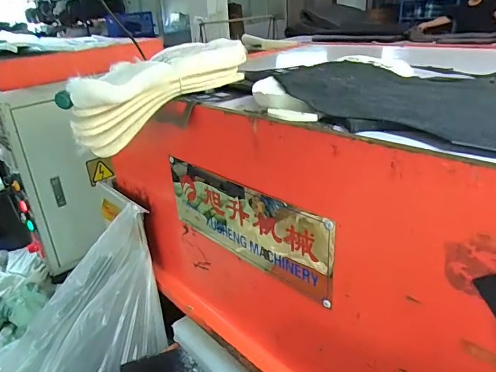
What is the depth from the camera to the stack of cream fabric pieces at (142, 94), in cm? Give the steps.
Edges: (71, 118), (246, 59)
True size across the view ~ 24.1 cm
Size in the image = sqrt((246 - 71)**2 + (118 - 59)**2) = 185 px
Focal length ~ 400 px
Distance from the camera = focal length * true size / size in the image = 400 * 24.1 / 185 = 52.1 cm
